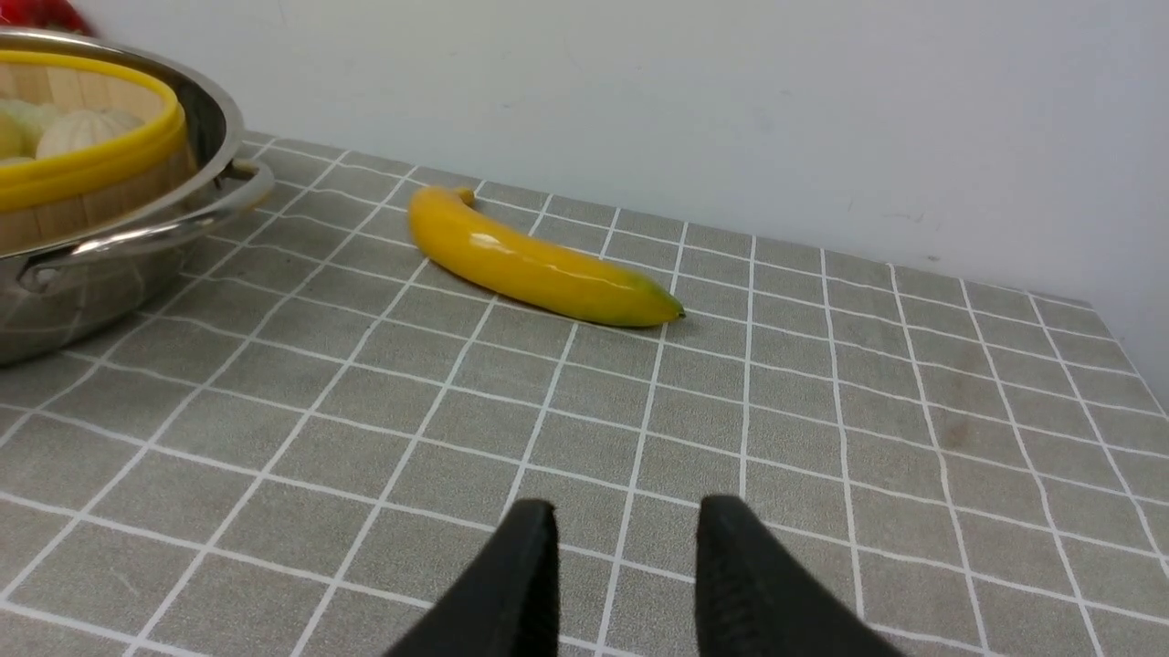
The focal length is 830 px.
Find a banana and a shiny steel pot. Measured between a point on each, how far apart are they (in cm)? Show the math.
Banana: pixel (537, 272), depth: about 46.1 cm
Shiny steel pot: pixel (75, 281), depth: about 34.8 cm
Difference in the image plane: about 18.5 cm
Depth difference = 46.1 - 34.8 = 11.3 cm
Distance = sqrt(difference in the image plane^2 + depth difference^2) = sqrt(18.5^2 + 11.3^2) = 21.7 cm
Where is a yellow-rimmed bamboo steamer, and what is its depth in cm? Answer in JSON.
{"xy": [67, 192], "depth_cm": 34.1}
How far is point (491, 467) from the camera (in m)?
0.365
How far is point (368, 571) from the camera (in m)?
0.311
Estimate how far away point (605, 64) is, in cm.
55.4
